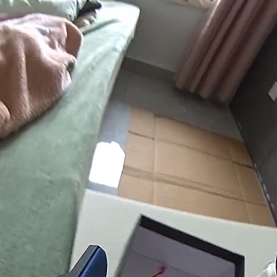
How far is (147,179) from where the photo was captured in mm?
969

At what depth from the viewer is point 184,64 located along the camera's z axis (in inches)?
60.52

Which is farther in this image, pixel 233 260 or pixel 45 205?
pixel 45 205

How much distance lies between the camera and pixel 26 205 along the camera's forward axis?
0.246 metres

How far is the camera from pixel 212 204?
0.957m

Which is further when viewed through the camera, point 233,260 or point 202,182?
point 202,182

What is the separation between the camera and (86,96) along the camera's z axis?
45.7 cm

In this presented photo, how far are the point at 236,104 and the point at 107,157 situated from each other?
1074 mm

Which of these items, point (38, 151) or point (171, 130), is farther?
point (171, 130)

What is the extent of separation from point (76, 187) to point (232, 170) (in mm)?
1034

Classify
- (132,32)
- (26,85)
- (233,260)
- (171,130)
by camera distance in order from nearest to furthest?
(233,260), (26,85), (132,32), (171,130)

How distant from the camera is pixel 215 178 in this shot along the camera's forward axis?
1093 mm

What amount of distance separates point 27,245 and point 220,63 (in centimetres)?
150.8

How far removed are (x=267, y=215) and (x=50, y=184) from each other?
3.321ft

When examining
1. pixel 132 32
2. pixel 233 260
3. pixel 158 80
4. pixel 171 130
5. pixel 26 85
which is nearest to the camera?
pixel 233 260

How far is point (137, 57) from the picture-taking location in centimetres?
167.9

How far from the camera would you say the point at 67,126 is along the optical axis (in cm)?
37.0

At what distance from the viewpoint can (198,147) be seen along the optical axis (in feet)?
4.095

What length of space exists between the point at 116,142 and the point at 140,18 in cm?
87.3

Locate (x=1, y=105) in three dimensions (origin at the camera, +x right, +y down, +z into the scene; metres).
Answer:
(-0.181, -0.048, 0.304)

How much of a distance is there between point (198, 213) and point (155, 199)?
168 mm

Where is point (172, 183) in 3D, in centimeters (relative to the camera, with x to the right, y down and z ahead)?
(13.5, 17.6, 99.3)

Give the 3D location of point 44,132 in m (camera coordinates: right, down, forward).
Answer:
(-0.131, -0.012, 0.342)
